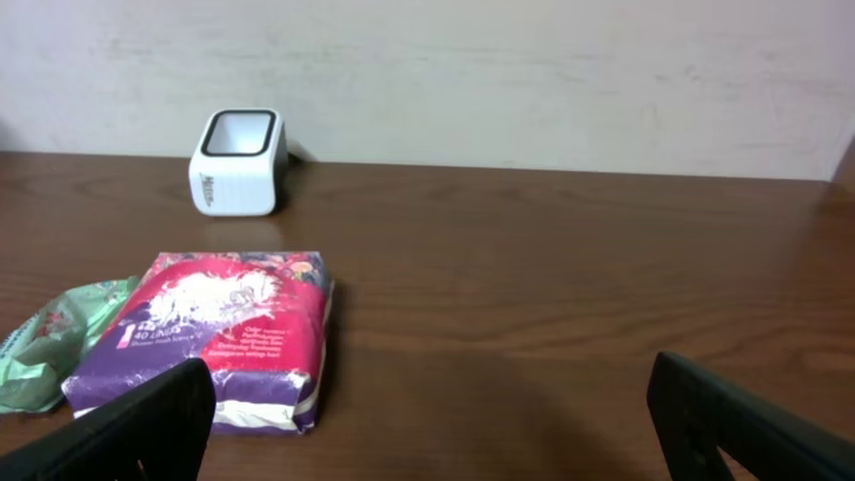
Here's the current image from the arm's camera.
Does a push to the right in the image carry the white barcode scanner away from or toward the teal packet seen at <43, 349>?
away from
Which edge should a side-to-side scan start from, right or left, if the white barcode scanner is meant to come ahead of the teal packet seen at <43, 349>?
right
